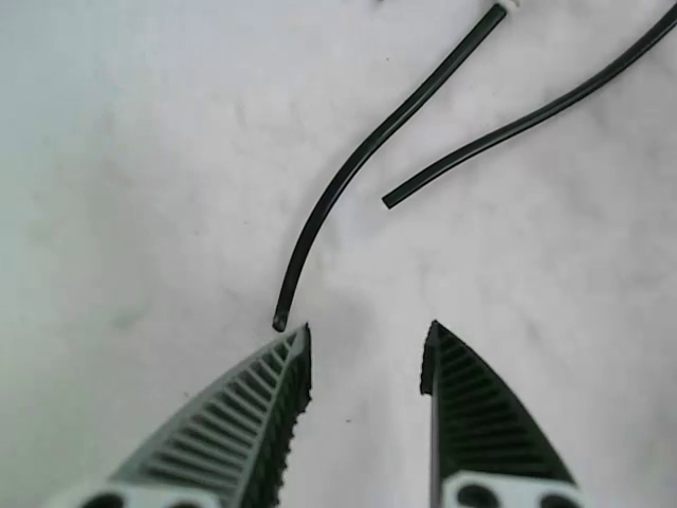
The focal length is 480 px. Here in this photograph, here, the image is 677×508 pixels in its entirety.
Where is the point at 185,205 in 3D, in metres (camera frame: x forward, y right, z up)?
(0.153, -0.045, 0.014)

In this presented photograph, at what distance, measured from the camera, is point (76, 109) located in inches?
6.26

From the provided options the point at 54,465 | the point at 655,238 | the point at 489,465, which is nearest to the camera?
the point at 489,465

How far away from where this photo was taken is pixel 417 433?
5.48 inches

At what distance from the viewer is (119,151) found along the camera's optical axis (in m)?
0.157

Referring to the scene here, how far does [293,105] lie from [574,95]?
78mm

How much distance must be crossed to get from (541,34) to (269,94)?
7.9cm

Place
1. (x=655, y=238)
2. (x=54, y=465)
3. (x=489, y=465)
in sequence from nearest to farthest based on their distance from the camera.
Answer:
(x=489, y=465) → (x=655, y=238) → (x=54, y=465)

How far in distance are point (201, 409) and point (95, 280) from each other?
82mm

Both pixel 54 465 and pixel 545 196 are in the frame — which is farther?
pixel 54 465

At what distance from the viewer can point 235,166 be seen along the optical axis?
149 mm

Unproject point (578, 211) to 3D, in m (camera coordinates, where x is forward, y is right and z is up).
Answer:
(0.132, 0.068, 0.010)

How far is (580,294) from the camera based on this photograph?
0.432 feet

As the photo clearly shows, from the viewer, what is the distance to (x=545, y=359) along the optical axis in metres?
0.134

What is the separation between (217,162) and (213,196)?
1.1cm

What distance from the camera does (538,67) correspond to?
133 mm

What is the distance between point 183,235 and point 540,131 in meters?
0.110

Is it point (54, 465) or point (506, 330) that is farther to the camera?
point (54, 465)

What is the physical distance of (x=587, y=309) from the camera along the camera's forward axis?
0.132m

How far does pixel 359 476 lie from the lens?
0.142 meters

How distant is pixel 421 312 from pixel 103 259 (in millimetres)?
103

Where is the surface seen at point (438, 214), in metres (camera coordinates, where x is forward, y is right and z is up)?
(0.138, 0.032, 0.010)

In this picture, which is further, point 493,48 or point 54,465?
point 54,465
